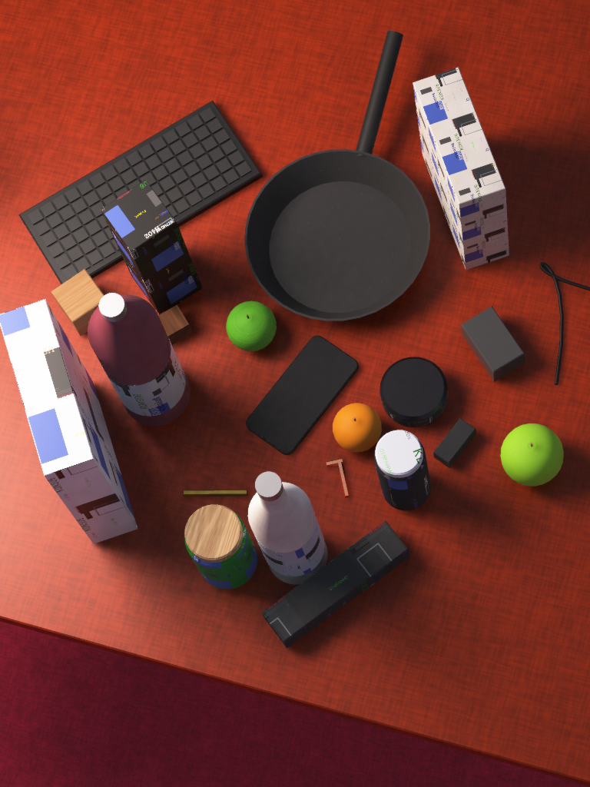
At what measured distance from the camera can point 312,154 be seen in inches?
116.27

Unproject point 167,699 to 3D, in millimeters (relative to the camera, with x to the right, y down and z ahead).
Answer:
(-209, 500, 3702)

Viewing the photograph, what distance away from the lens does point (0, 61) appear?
3.101 m

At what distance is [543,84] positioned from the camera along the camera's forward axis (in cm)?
300.0

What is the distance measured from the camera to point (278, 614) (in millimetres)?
2762

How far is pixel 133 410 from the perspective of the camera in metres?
2.856

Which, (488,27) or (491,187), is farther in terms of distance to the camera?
(488,27)

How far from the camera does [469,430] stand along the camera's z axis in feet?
9.280

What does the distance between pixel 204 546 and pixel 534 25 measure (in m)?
0.864

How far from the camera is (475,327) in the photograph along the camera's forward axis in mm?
2856

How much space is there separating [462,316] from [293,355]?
0.222 metres

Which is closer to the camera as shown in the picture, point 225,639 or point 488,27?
point 225,639

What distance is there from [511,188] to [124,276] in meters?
0.518

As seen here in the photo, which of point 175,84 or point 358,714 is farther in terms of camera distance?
point 175,84

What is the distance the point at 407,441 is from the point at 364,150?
45.0cm

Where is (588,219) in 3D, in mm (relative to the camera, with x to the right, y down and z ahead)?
(380, -225, 2929)

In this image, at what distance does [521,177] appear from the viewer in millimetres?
2959
